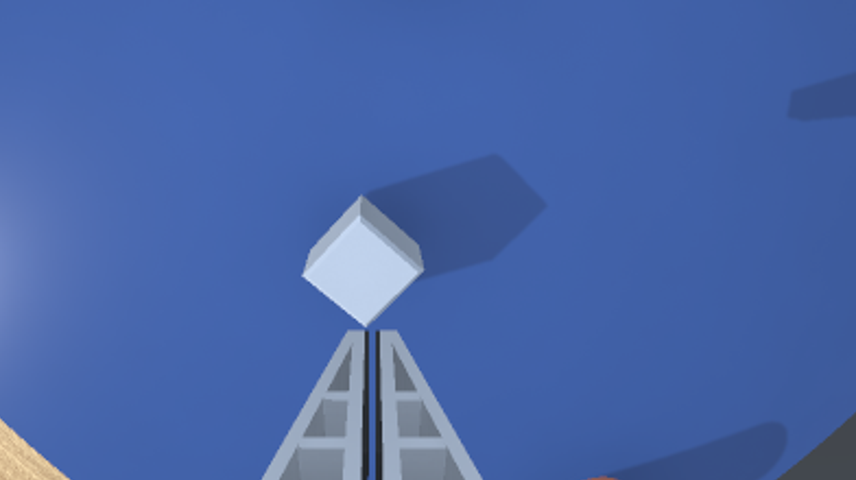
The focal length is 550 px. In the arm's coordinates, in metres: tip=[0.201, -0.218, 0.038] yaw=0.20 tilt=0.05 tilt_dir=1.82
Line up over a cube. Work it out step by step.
Cube: pixel (363, 262)
Spot straight below the gripper: (373, 245)
Error right in the picture ~ -0.002 m
Error up in the picture ~ -0.006 m
Picture right, in the arm's axes = (cos(yaw), sin(yaw)) = (cos(0.20), sin(0.20)) = (0.980, 0.199)
Picture up, in the arm's axes = (-sin(yaw), cos(yaw)) = (-0.199, 0.980)
Move = error right * picture right + error up * picture up = -0.002 * (0.980, 0.199) + (-0.006) * (-0.199, 0.980) = (-0.001, -0.006) m
Target = tip + move = (0.201, -0.218) + (-0.001, -0.006) = (0.200, -0.224) m
Length of the move = sqrt((-0.001)**2 + (-0.006)**2) = 0.006 m
Lined up already (within 0.02 m)? 0.006 < 0.02, so yes
